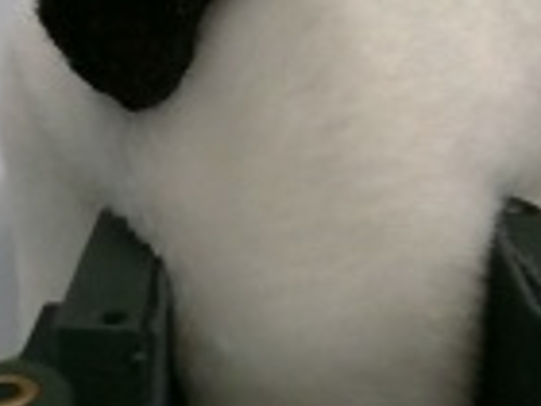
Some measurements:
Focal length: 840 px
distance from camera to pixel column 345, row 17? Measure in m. 0.096 m.
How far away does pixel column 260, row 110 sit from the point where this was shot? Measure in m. 0.084 m.
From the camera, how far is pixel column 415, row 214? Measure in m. 0.084 m.
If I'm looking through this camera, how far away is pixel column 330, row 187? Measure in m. 0.083 m.
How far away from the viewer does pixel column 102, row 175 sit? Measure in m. 0.094 m.
